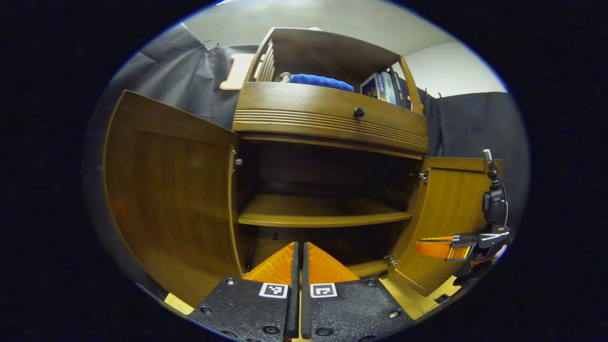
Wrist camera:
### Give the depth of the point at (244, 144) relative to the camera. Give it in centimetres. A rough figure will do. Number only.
36

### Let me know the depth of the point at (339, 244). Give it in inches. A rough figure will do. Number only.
26

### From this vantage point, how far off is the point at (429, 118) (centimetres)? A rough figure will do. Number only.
74

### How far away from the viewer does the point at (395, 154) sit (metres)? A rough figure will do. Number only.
0.35

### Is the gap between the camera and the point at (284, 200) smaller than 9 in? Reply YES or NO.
NO

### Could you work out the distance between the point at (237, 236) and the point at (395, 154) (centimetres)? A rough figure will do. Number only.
49

